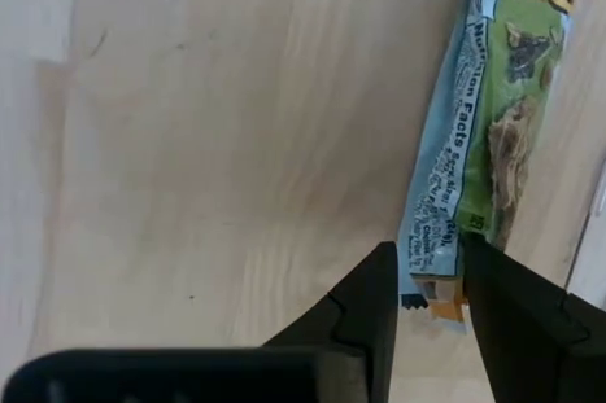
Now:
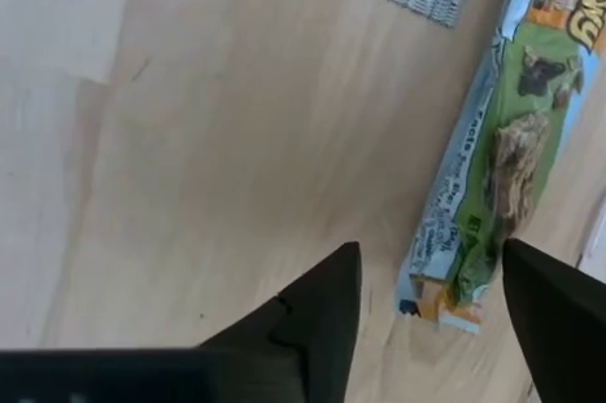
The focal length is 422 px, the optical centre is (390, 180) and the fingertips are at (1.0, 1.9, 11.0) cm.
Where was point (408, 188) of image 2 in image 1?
[388, 159]
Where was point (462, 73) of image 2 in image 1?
[439, 27]
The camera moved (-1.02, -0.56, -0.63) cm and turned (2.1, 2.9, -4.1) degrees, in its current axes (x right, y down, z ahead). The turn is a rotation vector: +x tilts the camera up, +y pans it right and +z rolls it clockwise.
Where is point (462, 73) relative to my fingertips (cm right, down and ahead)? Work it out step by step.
In image 1: (439, 27)
Lens distortion: small
With the camera's turn undone = (439, 27) rotated by (-2.1, -2.9, 4.1) degrees = (427, 48)
Disparity in x = 427 - 462 = -35 px
Pixels from centre = 427 - 390 = 37 px
Depth = (focal length · move right - pixels from centre · move ahead) / disparity = (422 · (-1.02) - 37 · (-0.63)) / (-35) = (-430.44 - (-23.31)) / (-35) = -407.13 / (-35) = 11.6 cm
Right of the camera = (x - centre x) · depth / focal length = (462 - 390) · 11.6 / 422 = 2.0 cm
Down from the camera = (y - centre y) · depth / focal length = (73 - 180) · 11.6 / 422 = -2.9 cm
From the fingertips = (right, down, depth) - fingertips = (2.0, -2.9, 11.6) - (1.0, 1.9, 11.0) = (1.0, -4.8, 0.6) cm
Between the fingers? no
